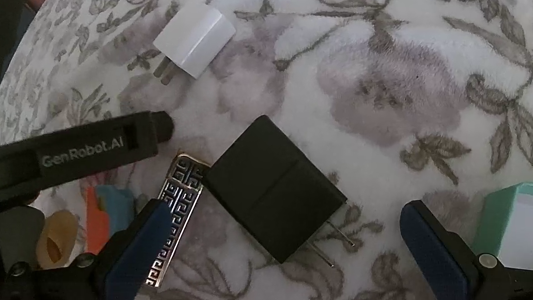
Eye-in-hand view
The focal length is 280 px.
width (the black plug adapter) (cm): 5.1
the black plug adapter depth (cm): 11.1
